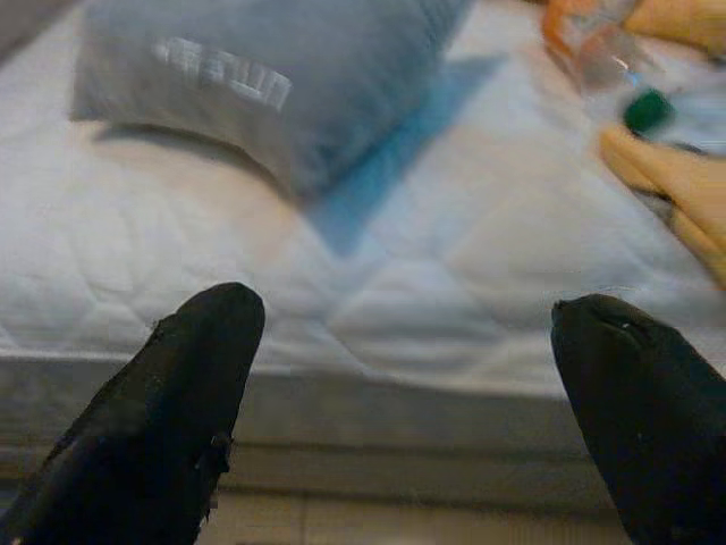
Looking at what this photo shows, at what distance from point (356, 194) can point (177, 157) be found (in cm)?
21.8

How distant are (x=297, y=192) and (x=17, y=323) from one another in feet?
1.135

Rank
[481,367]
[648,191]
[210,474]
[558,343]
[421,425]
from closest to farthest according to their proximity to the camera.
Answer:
[210,474], [558,343], [648,191], [481,367], [421,425]

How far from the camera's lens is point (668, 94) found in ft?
1.116

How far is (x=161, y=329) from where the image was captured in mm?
79

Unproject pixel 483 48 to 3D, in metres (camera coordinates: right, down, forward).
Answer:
(0.121, -0.236, 0.482)

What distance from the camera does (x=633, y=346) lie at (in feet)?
0.245

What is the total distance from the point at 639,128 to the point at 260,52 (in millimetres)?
276

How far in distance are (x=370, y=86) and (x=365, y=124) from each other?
1.03 inches

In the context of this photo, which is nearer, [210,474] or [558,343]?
[210,474]

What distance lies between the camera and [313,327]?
1.276 feet

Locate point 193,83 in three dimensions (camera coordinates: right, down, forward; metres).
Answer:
(-0.137, -0.150, 0.363)

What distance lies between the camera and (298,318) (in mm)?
389

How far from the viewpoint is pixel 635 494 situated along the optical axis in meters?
0.071

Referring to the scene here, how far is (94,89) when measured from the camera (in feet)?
1.559

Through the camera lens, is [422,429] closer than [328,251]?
No

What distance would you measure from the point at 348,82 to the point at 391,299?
0.163m

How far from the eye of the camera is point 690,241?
307 mm

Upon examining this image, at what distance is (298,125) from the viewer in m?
0.318

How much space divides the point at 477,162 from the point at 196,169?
0.898 ft

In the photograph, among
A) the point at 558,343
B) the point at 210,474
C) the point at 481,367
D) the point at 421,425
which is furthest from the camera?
the point at 421,425

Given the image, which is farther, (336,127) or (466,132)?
(466,132)

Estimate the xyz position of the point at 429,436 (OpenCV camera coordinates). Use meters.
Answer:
(0.068, 0.180, 0.513)
